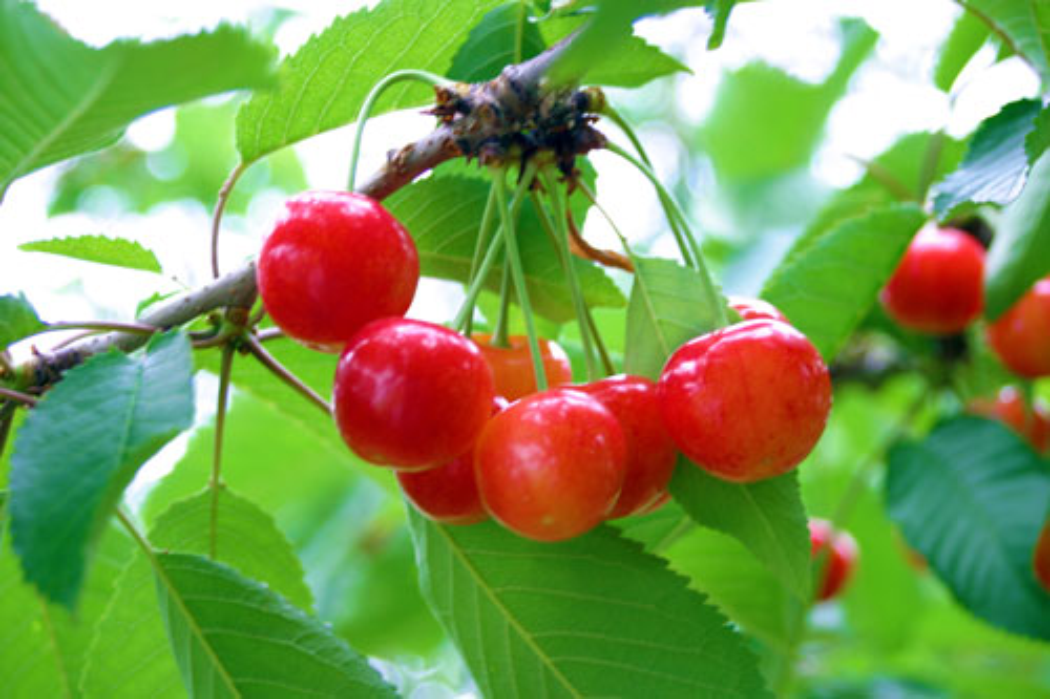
1. How far off is the red cherry at pixel (x=746, y=399) from the cherry cluster at pixel (x=498, y=401)?
around 3.9 centimeters
2. How far away from the viewer does the green leaf at pixel (x=574, y=618) sit?
around 24.8 centimeters
3. Distance of the cherry cluster from camera < 40 centimeters?
yes
4. Estimate the real-world distance between the twig at pixel (x=284, y=374) and the overlapping leaf at pixel (x=91, y=454).
around 7.0 centimeters
